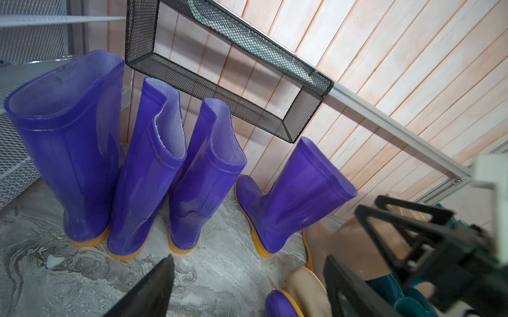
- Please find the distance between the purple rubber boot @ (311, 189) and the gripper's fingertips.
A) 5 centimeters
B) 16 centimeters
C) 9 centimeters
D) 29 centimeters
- D
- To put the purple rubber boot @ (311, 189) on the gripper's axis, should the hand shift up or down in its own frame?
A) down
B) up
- A
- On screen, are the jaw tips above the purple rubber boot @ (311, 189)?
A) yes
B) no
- B
